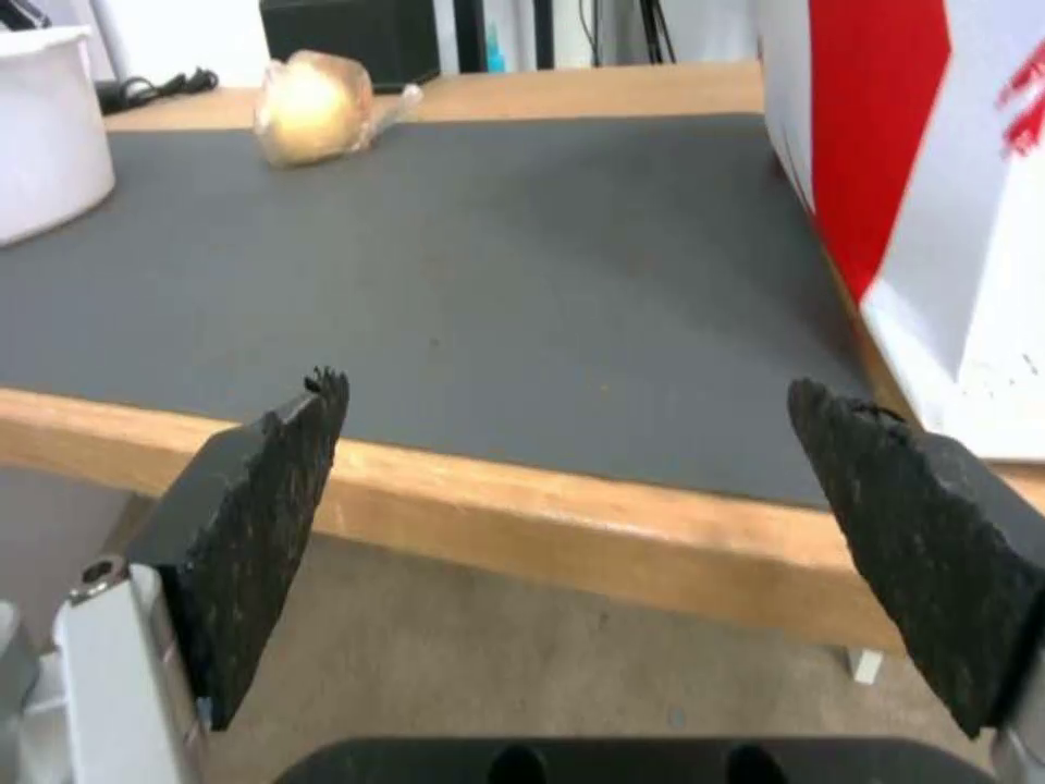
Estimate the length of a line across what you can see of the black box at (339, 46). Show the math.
Actual size ≈ 22.8 cm
Edge pixels: (268, 46), (437, 46)
Size in pixels = 437 − 268 = 169 px
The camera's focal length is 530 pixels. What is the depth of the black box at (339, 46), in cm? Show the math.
Distance from the camera = focal length × actual size / size in pixels = 530 × 22.8 / 169 = 71.5 cm
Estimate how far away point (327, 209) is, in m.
0.397
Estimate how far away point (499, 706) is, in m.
1.013
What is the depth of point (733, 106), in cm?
50.2
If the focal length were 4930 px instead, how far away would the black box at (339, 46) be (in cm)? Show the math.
Distance from the camera = focal length × actual size / size in pixels = 4930 × 22.8 / 169 = 665.1 cm
